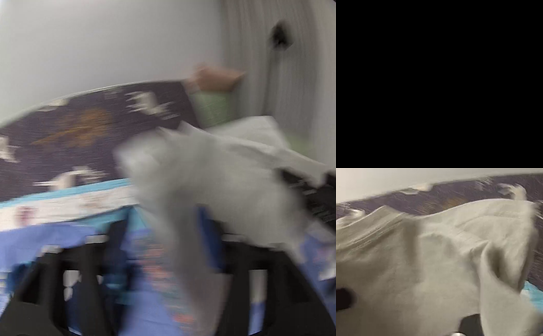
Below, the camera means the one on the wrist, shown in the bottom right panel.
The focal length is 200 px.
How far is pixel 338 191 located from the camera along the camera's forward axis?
1.33 metres

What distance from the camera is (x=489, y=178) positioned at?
0.96 metres

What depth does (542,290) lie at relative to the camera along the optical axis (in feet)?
2.01

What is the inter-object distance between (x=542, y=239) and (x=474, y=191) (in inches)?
16.57

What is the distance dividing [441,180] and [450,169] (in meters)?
0.09

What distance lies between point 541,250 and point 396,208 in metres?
0.81

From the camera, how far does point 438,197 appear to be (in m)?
1.02

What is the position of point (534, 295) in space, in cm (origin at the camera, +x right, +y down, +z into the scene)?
(31.4, 15.0, 59.8)

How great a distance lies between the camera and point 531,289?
623 mm

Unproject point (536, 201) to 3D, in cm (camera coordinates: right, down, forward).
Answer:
(45.3, -25.0, 83.6)

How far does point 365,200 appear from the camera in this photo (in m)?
1.22

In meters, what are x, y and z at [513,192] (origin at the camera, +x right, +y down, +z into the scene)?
(0.355, -0.297, 0.891)

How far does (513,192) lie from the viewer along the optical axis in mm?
893

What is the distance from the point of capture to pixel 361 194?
4.156 ft

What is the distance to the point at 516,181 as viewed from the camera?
904 mm
